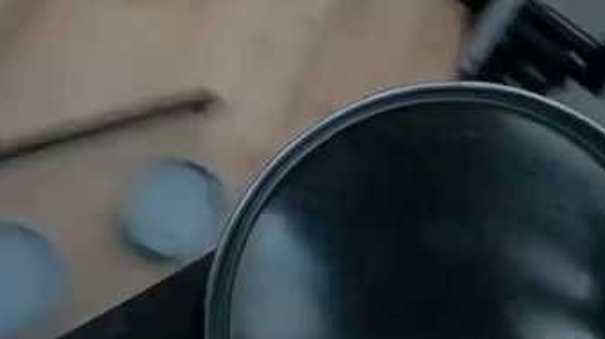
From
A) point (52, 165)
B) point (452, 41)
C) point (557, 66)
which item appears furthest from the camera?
point (557, 66)

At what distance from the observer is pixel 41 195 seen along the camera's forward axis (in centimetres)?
51.7

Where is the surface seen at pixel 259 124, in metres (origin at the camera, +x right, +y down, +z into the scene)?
(-0.043, -0.048, 0.622)

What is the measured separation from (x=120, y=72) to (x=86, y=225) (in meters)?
0.149

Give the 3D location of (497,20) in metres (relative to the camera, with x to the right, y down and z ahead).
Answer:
(0.268, -0.206, 0.767)

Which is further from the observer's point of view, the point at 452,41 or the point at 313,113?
the point at 452,41

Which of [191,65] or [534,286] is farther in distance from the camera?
[191,65]

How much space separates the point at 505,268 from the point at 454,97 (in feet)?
0.089

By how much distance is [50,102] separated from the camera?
0.540 meters

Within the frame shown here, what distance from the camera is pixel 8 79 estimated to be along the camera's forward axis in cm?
53.2

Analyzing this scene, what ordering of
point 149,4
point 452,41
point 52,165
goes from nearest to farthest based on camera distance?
point 52,165, point 149,4, point 452,41

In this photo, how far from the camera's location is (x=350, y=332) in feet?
0.267

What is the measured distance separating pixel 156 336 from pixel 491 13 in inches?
30.94

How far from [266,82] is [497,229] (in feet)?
1.875

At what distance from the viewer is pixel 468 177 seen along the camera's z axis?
0.277 feet

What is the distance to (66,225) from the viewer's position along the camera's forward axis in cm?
51.7

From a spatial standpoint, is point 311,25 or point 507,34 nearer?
point 311,25

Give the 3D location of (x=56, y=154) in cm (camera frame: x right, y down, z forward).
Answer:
(-20.7, -1.3, 53.0)

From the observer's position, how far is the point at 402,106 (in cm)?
8.8

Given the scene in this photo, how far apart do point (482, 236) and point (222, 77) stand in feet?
1.829

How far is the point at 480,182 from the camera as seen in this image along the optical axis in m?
0.084

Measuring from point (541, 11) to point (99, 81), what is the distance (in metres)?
0.650

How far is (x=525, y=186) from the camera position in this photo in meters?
0.083
